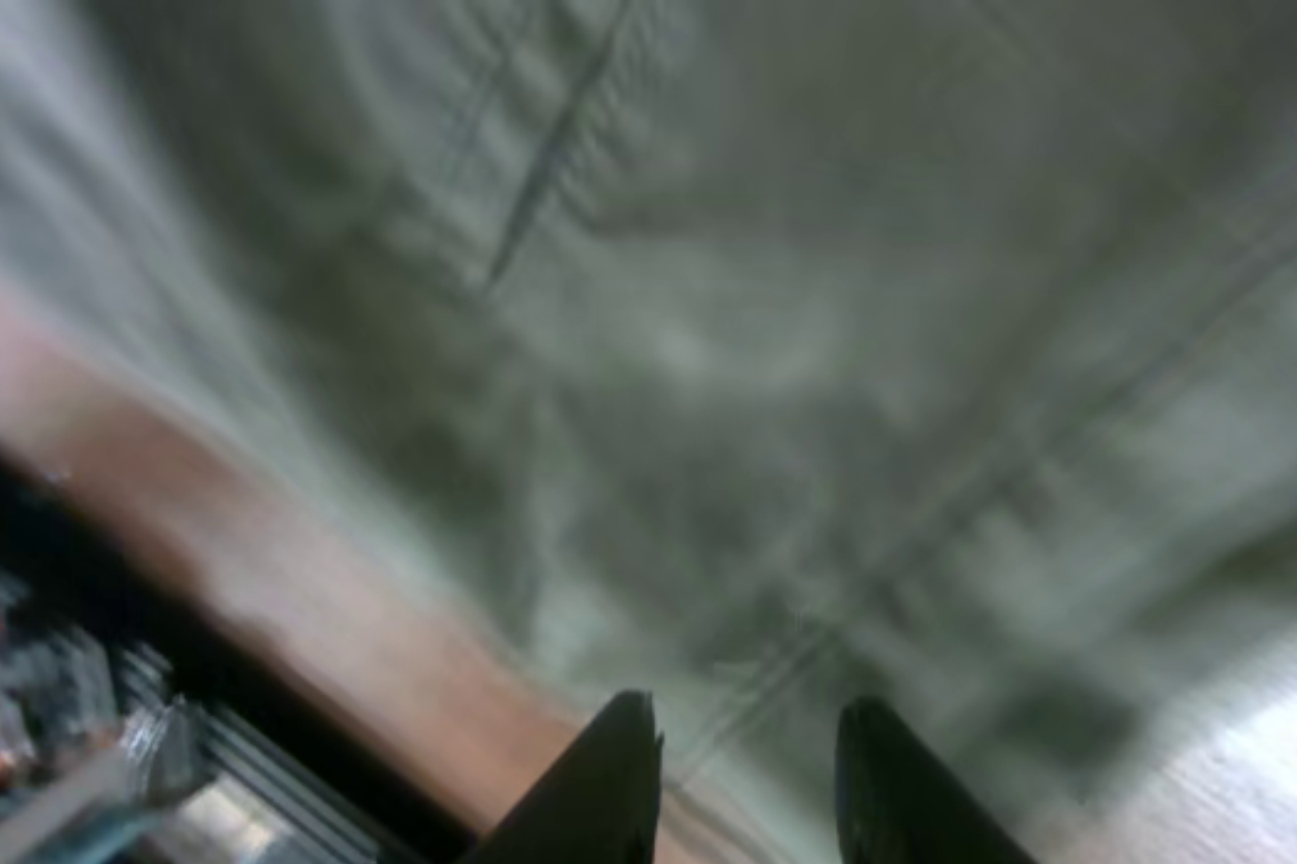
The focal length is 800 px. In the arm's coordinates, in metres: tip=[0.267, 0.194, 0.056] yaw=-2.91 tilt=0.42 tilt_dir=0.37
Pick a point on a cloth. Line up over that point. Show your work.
Cloth: pixel (820, 336)
Where the gripper would land: (897, 465)
Offset right in the picture ≈ -0.017 m
Offset up in the picture ≈ 0.024 m
Picture right, in the arm's axes = (cos(yaw), sin(yaw)) = (cos(-2.91), sin(-2.91)) = (-0.973, -0.230)
Picture up, in the arm's axes = (-sin(yaw), cos(yaw)) = (0.230, -0.973)
Move = offset right × picture right + offset up × picture up = -0.017 × (-0.973, -0.230) + 0.024 × (0.230, -0.973) = (0.022, -0.019) m
New position = tip + move = (0.267, 0.194) + (0.022, -0.019) = (0.289, 0.175) m
Length of the move = √(0.022² + (-0.019)²) = 0.029 m
Lined up to begin with (within 0.02 m)? 0.029 ≥ 0.02, so no
